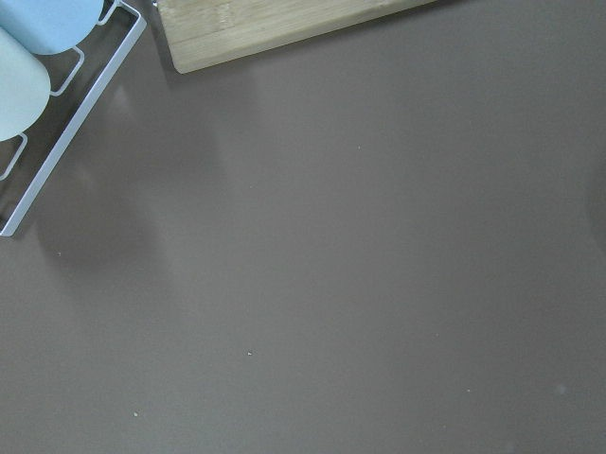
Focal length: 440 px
Seen from the camera, the surface at [122, 188] lies at a depth of 0.386 m.
Relative to the camera, the surface at [175, 234] sits at a depth of 0.383 m.
Relative to the camera, the surface at [351, 93] sits at a depth of 0.386 m.
The distance between the lens and the surface at [79, 325] is 0.381 m.
